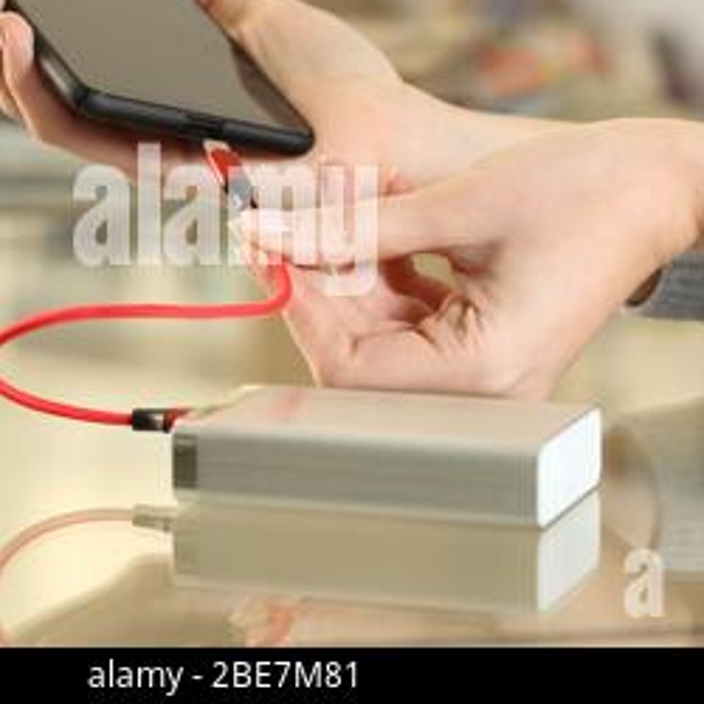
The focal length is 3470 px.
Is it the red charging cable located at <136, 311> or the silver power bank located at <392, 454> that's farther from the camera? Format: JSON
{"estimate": "red charging cable"}
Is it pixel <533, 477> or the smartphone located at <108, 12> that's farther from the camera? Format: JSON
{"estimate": "smartphone located at <108, 12>"}
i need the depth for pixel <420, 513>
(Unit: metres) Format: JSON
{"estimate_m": 0.833}
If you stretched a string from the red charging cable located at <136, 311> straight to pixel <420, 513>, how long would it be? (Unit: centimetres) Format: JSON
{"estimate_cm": 16.3}
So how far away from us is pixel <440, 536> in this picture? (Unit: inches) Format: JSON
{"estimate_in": 32.4}
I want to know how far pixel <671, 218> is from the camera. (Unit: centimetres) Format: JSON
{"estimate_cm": 92.7}
